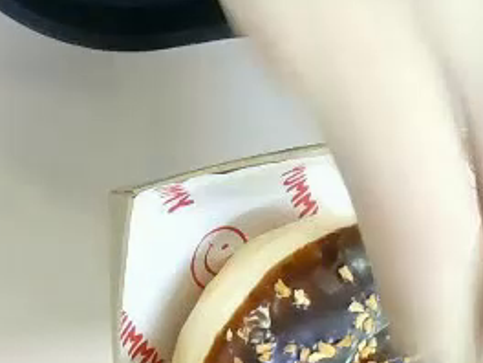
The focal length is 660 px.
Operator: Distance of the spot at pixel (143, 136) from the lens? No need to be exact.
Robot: Around 34 centimeters
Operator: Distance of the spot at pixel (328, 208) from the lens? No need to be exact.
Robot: Around 17 centimeters
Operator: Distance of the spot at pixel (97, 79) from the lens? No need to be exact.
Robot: Around 32 centimeters
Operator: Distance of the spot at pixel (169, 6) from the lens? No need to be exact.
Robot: Around 31 centimeters
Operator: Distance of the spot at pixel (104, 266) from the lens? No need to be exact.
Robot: Around 34 centimeters
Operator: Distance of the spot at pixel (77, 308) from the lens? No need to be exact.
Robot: Around 34 centimeters
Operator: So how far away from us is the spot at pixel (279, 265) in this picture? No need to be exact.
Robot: Around 15 centimeters
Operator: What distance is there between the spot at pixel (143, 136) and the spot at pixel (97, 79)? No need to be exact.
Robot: Around 4 centimeters
